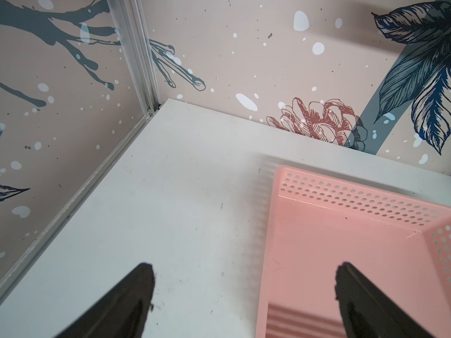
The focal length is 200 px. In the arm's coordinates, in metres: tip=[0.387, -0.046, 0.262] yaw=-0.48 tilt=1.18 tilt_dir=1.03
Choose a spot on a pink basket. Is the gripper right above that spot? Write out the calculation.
Pink basket: pixel (408, 240)
Where the gripper would land: (221, 314)
Error right in the image ~ 0.355 m
Error up in the image ~ 0.110 m
Image right, in the arm's axes = (cos(yaw), sin(yaw)) = (cos(-0.48), sin(-0.48)) = (0.887, -0.462)
Image up, in the arm's axes = (-sin(yaw), cos(yaw)) = (0.462, 0.887)
Move = error right * image right + error up * image up = 0.355 * (0.887, -0.462) + 0.110 * (0.462, 0.887) = (0.366, -0.066) m
Target = tip + move = (0.387, -0.046) + (0.366, -0.066) = (0.753, -0.112) m
Distance to move = sqrt(0.366**2 + (-0.066)**2) = 0.372 m
Lined up (within 0.02 m)? 0.372 >= 0.02, so no
